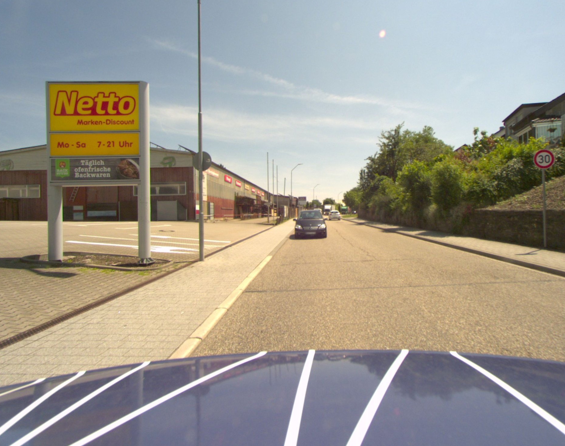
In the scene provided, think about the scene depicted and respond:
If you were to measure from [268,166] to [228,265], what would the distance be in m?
20.1

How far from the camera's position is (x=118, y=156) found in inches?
294

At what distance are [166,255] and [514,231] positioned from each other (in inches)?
481

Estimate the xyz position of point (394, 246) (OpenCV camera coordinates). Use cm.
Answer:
(489, 100, 1137)

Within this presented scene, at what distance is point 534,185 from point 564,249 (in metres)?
5.98

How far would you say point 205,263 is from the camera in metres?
8.79

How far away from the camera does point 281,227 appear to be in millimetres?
25176

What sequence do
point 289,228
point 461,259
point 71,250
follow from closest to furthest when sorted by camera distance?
point 461,259
point 71,250
point 289,228

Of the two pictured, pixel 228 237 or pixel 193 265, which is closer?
pixel 193 265

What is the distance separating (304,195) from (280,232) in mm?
52557

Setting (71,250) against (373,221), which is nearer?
(71,250)

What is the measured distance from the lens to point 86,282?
6470mm

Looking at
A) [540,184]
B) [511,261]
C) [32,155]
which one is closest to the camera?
[511,261]

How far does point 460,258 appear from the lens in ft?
26.8

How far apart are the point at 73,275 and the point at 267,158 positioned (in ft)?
72.6

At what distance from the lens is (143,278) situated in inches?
273

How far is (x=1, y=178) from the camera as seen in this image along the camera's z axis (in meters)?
29.6

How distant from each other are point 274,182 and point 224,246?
19518 mm

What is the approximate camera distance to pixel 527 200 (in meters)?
10.2

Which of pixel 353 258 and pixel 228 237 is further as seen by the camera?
pixel 228 237

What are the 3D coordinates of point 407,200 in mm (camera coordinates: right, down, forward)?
(9982, -1798, 20728)

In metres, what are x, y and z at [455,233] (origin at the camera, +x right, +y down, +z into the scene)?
(8.58, 0.54, 12.70)

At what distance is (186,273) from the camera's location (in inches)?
298
